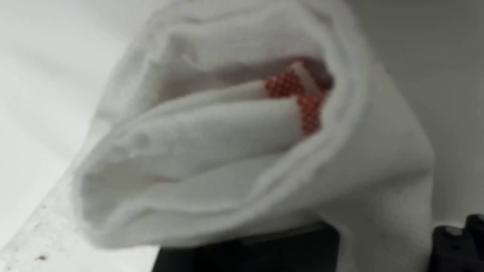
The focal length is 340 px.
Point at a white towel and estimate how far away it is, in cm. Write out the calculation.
Location: (234, 156)
Edge pixels: (99, 105), (432, 155)
Apparent size = √((432 − 99)² + (155 − 105)²) = 337 px
True size ≈ 13.4 cm
Distance from the camera = focal length × true size / apparent size = 340 × 13.4 / 337 = 13.5 cm
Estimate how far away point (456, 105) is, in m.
0.135
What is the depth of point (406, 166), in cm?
12.9
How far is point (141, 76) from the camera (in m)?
0.132
